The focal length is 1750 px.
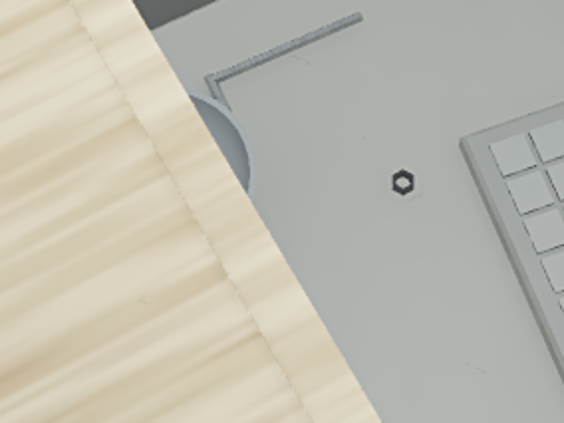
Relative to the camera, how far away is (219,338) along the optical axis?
11.22 inches

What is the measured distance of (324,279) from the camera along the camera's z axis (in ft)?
2.535

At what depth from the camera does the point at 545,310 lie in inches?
29.58

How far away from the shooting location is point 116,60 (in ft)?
0.992

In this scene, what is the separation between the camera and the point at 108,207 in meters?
0.293

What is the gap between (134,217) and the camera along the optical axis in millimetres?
293

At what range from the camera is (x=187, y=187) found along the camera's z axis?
0.964ft
